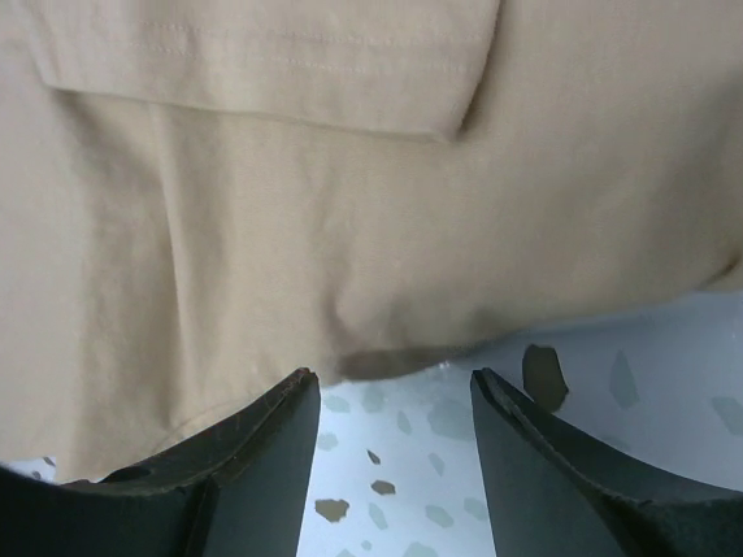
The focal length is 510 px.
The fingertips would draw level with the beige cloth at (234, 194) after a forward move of 2.6 inches.
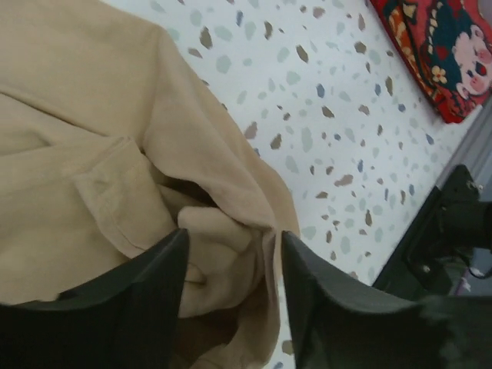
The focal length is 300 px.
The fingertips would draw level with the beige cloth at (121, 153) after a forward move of 2.4 inches.
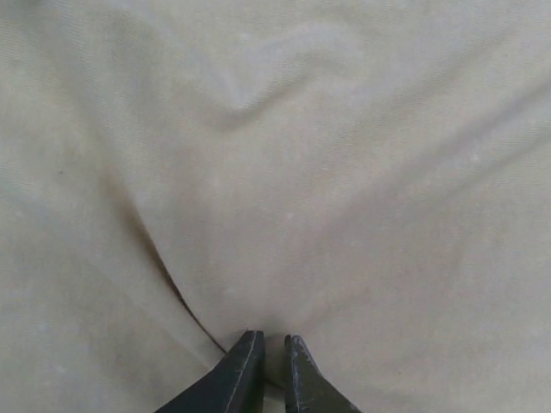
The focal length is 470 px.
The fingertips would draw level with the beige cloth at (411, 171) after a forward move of 1.9 inches.
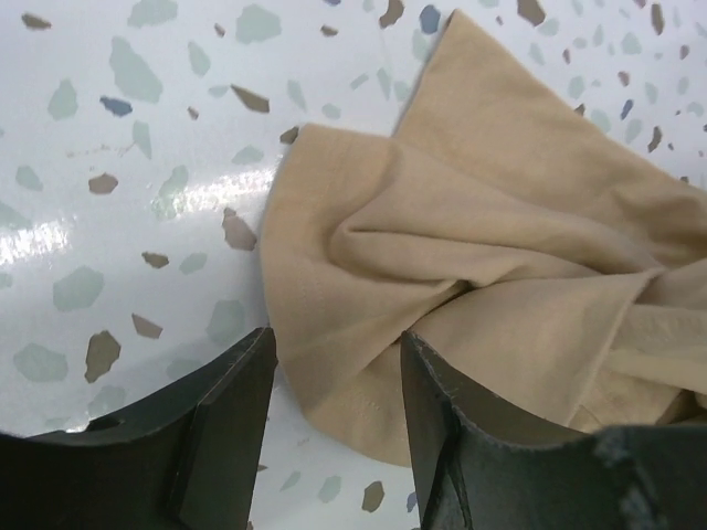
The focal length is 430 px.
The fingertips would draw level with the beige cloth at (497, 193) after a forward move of 3.9 inches.
